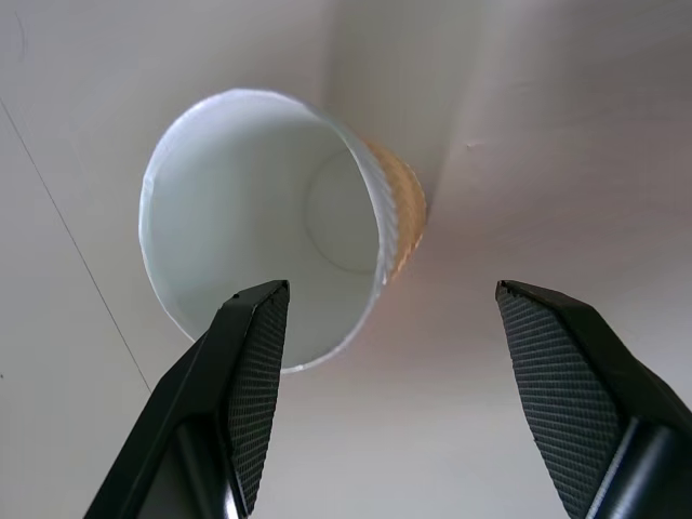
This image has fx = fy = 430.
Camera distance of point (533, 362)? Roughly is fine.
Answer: 9 centimeters
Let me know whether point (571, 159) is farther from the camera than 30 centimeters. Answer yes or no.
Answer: no
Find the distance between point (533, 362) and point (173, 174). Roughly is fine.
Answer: 10 centimeters
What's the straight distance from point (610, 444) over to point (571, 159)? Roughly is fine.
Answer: 12 centimeters
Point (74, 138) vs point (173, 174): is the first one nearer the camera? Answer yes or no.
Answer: no
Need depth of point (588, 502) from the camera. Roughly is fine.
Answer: 7 centimeters
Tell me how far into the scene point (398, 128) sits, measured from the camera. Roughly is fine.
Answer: 17 centimeters
